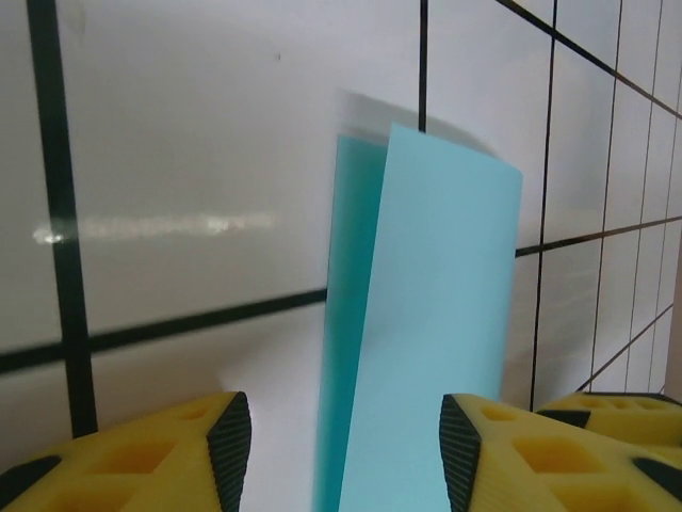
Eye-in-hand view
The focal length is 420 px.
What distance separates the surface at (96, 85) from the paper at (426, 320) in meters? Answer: Approximately 0.11m.
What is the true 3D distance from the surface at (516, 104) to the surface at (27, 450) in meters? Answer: Approximately 0.19m.
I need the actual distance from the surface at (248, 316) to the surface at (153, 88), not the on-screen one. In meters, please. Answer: Approximately 0.05m.
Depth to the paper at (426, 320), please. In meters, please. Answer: Approximately 0.14m.
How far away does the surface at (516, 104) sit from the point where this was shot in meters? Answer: Approximately 0.17m.
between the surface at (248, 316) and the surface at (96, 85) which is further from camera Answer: The surface at (248, 316).
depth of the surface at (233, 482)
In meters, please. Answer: Approximately 0.08m.
